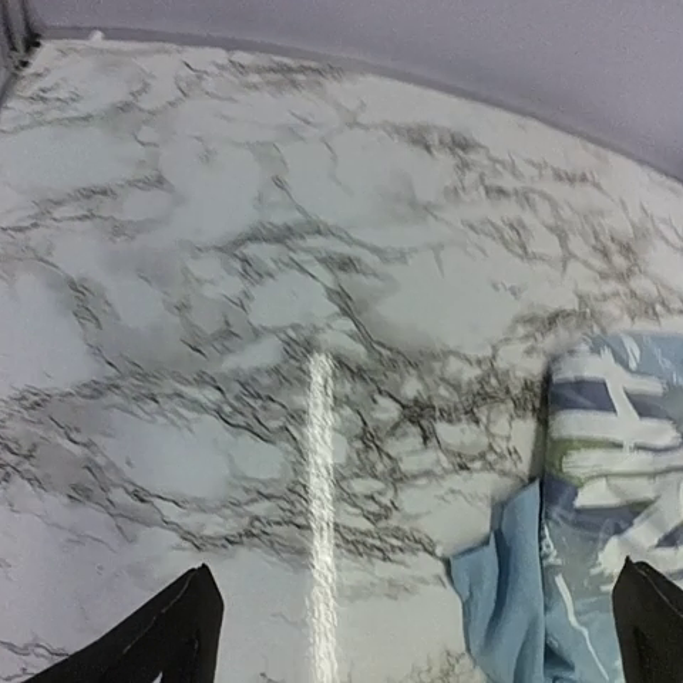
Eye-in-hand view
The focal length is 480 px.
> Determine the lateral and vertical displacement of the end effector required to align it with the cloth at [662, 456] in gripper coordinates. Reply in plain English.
Move 18 cm right and 11 cm down.
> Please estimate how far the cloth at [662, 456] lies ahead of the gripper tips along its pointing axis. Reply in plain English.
Approx. 19 cm.
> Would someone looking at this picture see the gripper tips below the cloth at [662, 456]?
Yes.
